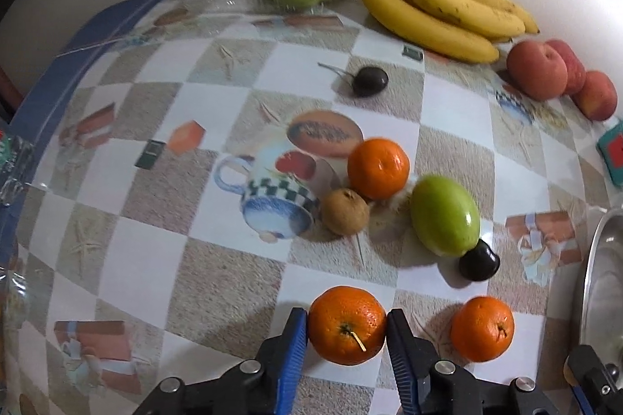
Set the gripper width for the kiwi at (345, 212): how wide is it?
Answer:
2.5 centimetres
Camera distance of the kiwi at (345, 212)?
Answer:
14.2 centimetres
